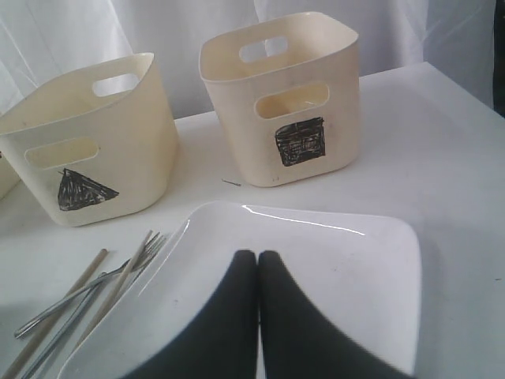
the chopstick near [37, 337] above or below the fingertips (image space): below
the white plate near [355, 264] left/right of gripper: right
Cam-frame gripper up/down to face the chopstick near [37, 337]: down
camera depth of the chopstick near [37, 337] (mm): 318
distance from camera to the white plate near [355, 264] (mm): 300
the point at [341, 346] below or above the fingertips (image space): below
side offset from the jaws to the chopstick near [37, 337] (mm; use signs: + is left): +173
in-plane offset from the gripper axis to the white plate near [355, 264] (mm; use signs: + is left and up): (-80, -97)
